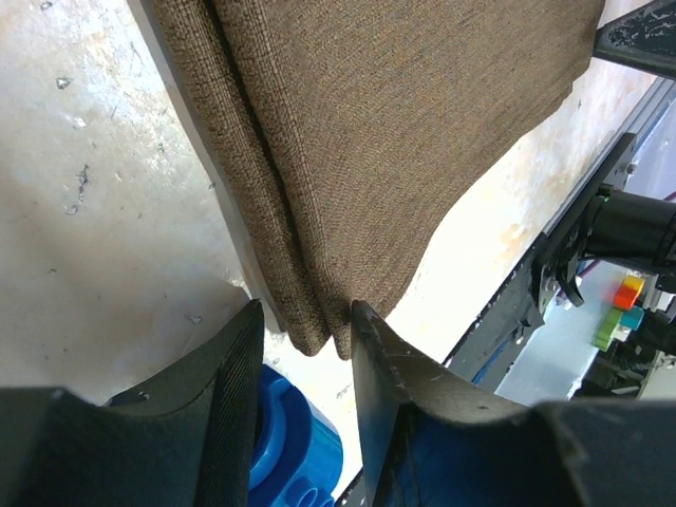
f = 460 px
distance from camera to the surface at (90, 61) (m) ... 0.089
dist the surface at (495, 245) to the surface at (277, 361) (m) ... 0.188
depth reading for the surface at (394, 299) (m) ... 0.213
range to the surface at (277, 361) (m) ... 0.171
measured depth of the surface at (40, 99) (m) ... 0.084
